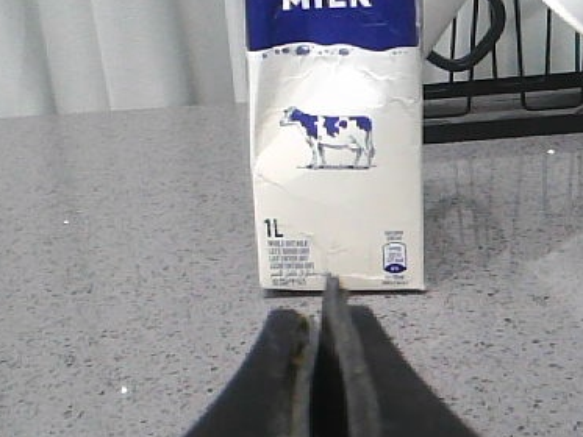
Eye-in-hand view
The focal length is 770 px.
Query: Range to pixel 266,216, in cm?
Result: about 33.8 cm
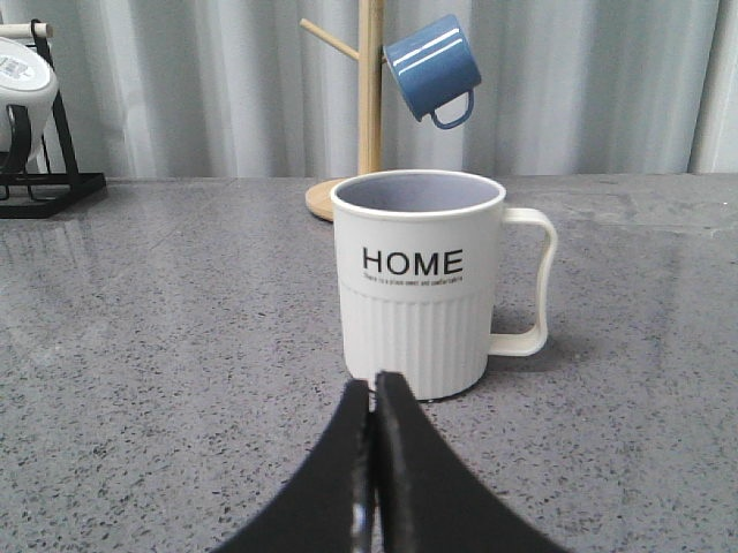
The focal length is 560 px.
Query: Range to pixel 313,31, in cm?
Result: about 50.2 cm
